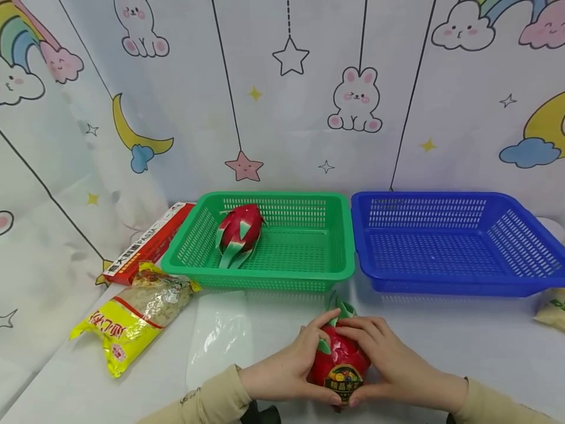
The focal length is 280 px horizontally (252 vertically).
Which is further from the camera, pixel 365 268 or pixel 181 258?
pixel 181 258

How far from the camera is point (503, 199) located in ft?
1.926

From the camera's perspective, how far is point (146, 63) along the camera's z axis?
22.81 inches

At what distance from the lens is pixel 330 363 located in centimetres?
35.4

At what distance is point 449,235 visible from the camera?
63.4cm

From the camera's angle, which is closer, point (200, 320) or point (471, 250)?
point (200, 320)

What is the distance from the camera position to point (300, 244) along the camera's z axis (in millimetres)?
655

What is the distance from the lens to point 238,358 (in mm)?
452

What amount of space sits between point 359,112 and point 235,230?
1.233ft

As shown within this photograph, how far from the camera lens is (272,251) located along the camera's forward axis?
2.090 ft

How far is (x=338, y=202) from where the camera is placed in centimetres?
62.0

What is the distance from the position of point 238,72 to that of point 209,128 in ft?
0.529

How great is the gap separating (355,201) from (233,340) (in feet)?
1.280

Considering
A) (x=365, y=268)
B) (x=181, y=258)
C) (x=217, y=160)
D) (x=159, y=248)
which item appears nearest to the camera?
(x=365, y=268)

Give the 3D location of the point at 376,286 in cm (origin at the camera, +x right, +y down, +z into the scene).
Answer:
(18.6, 16.3, 54.4)

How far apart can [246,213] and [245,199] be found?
0.278ft

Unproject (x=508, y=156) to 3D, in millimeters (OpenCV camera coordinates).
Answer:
(489, -133, 585)

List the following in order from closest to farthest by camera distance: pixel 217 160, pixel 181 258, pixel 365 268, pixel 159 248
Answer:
pixel 365 268, pixel 181 258, pixel 159 248, pixel 217 160

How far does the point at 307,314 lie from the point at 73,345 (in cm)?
41.8

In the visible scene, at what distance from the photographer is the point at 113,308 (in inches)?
19.13

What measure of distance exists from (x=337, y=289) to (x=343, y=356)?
7.54 inches

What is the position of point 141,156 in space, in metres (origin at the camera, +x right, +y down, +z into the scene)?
(-0.352, -0.154, 0.704)

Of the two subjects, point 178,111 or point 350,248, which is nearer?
point 350,248
